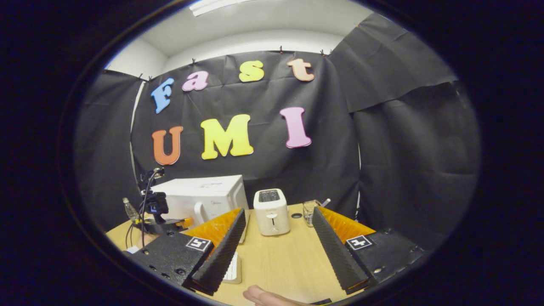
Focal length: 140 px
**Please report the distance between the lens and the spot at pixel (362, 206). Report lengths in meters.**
0.79 meters.

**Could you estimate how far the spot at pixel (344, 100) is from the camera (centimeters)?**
86 centimeters.

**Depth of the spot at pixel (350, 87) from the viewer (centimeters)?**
77 centimeters.

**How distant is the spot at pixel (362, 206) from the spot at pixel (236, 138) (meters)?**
1.06 meters.

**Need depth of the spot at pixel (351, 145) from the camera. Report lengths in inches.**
34 inches.

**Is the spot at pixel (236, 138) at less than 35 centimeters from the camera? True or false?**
False.

